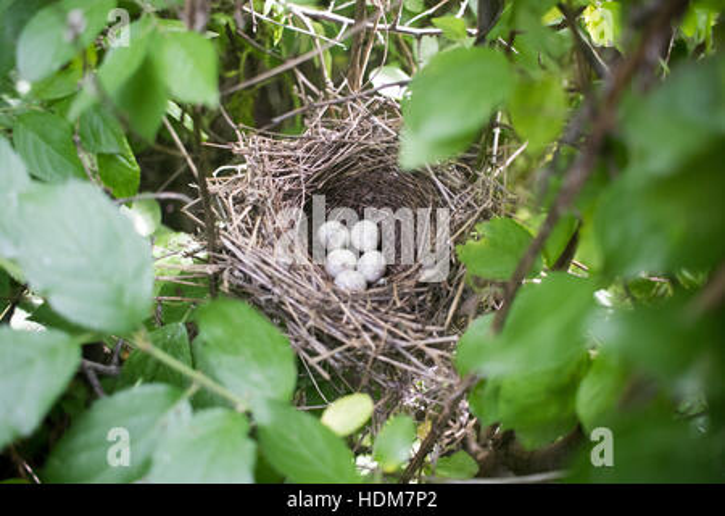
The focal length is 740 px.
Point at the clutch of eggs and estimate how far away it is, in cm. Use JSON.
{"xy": [347, 258], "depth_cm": 40.2}
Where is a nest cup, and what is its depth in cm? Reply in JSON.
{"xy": [302, 286], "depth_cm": 32.4}
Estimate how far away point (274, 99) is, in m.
0.503
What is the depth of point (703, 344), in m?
0.135
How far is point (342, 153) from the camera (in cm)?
40.4
